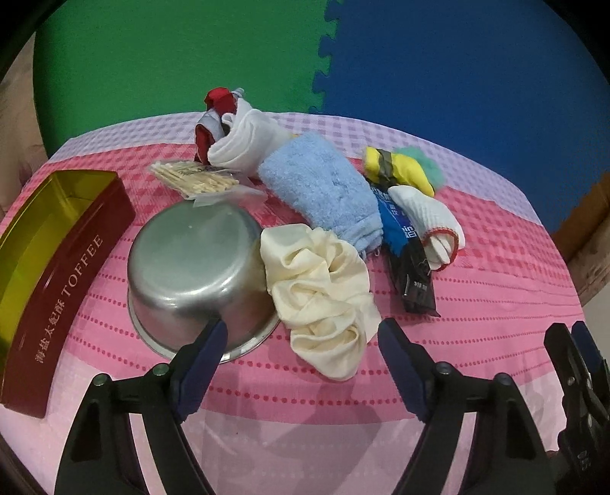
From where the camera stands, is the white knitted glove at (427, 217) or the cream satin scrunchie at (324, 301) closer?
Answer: cream satin scrunchie
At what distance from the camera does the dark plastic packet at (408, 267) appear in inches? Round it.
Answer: 7
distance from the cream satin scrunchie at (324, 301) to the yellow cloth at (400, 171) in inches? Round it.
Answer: 7
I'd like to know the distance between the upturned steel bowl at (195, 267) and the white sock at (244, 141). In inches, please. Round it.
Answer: 5
